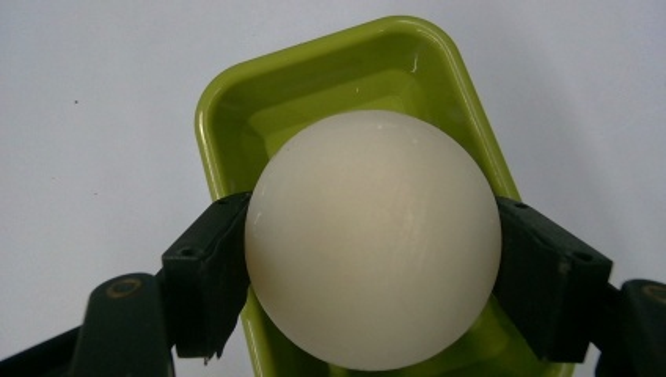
Please compare the spot at pixel column 338, row 285 and the spot at pixel column 459, row 139 and say which is nearer to the camera. the spot at pixel column 338, row 285
How far away does the spot at pixel column 646, row 236 sit from the point where this was shot? (Unit: inches) No need to be exact. 5 inches
If I'm looking through this camera, how far away is the spot at pixel column 522, row 244? (Unit: inches) No need to be exact. 3 inches
Check whether the spot at pixel column 506, row 66 lies at a greater depth than the spot at pixel column 483, row 270. Answer yes or no. yes
Measure the spot at pixel column 632, row 222 to the spot at pixel column 506, row 66, straight line. (Unit: inches) No need to be exact. 3 inches
What is the distance between the spot at pixel column 459, row 139 and the spot at pixel column 483, row 270, measured point to point? (Unit: inches) No need to be exact. 2 inches
From the viewpoint of this shot, is the spot at pixel column 632, row 222 under 10 inches away? Answer yes or no. yes
